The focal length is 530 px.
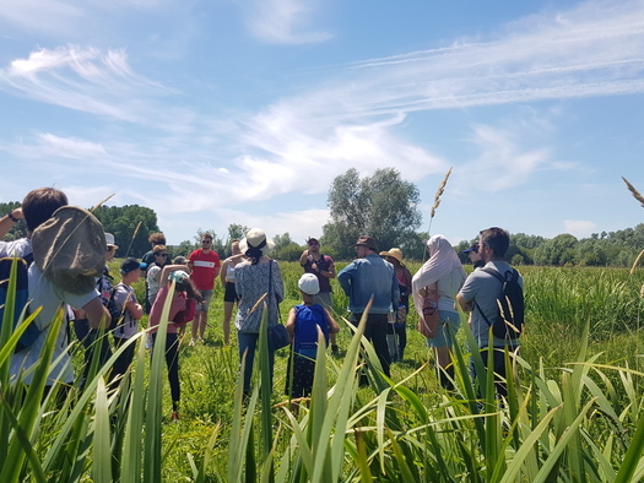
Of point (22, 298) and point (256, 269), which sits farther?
point (256, 269)

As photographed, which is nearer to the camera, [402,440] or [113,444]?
[113,444]

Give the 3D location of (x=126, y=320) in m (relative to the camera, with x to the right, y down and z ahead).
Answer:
(-1.80, 0.73, 4.83)

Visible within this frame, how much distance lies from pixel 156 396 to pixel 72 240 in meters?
1.31

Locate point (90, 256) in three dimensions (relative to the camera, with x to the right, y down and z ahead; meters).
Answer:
(-0.95, 0.06, 2.14)

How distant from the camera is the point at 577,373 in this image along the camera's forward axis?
1.41 m

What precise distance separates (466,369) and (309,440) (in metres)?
0.71

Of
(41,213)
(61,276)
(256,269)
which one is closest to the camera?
(61,276)

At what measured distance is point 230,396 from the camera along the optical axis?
505cm

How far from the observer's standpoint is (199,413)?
5.02m

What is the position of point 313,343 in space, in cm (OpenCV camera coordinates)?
(-8, 97, 502)

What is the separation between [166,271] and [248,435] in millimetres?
5322

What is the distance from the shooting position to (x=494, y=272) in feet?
14.9

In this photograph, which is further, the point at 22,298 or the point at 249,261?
the point at 249,261

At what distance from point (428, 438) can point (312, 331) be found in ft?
12.1

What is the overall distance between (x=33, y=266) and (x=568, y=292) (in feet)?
38.1

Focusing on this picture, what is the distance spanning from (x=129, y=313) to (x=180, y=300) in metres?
0.83

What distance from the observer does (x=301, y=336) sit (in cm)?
503

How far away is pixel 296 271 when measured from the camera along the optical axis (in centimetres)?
2468

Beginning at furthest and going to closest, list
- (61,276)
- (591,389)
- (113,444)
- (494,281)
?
(494,281) → (61,276) → (591,389) → (113,444)

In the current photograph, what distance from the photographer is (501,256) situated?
4.78 m

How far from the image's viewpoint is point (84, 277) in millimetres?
2298

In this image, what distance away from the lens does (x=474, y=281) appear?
4506mm
